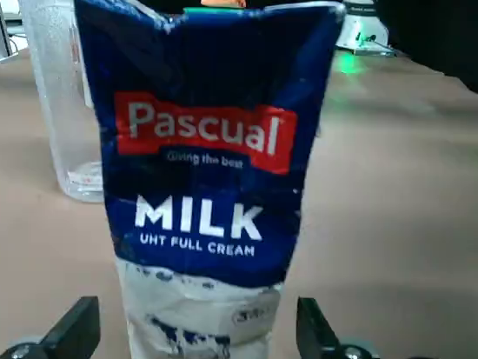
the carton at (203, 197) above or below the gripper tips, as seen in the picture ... above
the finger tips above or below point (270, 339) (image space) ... above
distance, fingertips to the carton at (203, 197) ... 0.065 meters
